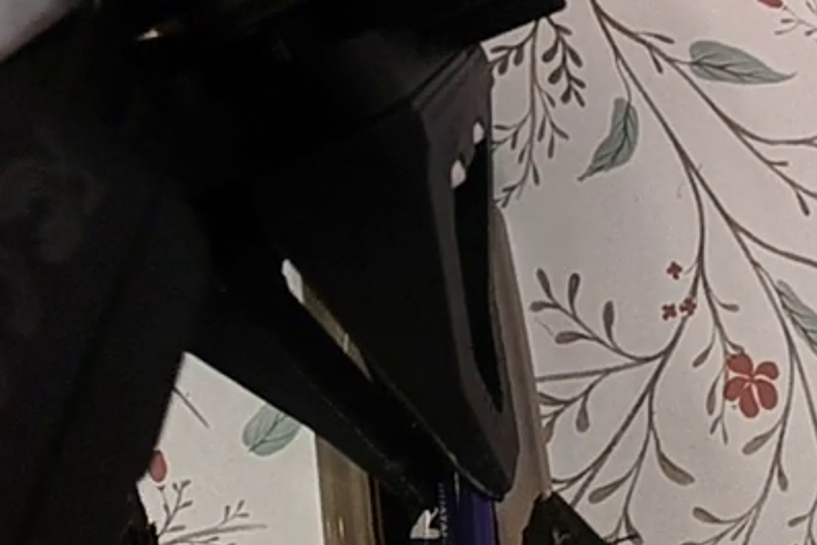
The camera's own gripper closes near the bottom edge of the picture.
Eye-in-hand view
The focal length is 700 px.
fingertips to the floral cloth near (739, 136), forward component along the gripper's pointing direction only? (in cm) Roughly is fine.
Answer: 9 cm.
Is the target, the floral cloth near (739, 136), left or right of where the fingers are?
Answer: Right.
